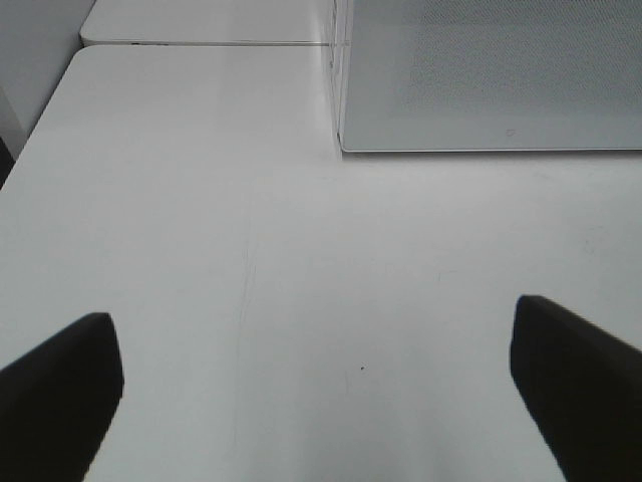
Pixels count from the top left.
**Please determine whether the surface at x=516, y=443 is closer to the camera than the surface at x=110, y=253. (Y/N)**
Y

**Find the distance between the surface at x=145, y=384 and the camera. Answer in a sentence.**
That's 14.8 inches.

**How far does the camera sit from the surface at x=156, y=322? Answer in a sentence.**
Its depth is about 16.1 inches.

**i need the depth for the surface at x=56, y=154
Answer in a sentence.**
The depth is 21.5 inches.

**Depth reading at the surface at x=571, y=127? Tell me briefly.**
Roughly 20.7 inches from the viewpoint.

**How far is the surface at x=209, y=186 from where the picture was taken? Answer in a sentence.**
The depth is 20.4 inches.

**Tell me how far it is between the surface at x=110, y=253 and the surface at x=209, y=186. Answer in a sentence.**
They're about 4.6 inches apart.

